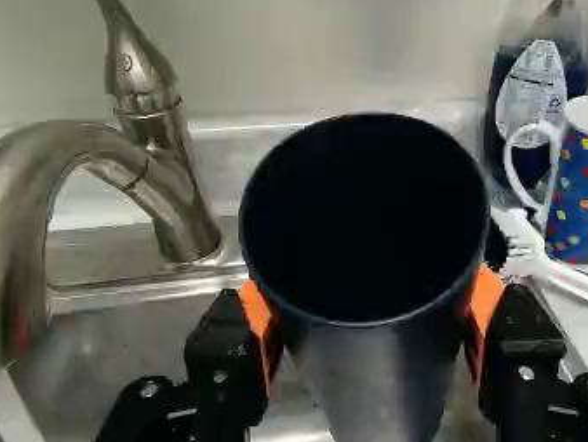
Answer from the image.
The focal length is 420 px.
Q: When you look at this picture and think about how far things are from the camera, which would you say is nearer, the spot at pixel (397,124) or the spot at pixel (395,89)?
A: The spot at pixel (397,124)
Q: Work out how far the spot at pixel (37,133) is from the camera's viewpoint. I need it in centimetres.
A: 20.2 cm
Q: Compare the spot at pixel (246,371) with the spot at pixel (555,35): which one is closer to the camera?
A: The spot at pixel (246,371)
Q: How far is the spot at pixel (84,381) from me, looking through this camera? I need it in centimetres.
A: 46.1 cm
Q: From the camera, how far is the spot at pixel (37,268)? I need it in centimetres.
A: 17.2 cm
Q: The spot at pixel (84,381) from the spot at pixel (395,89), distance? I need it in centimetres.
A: 43.2 cm
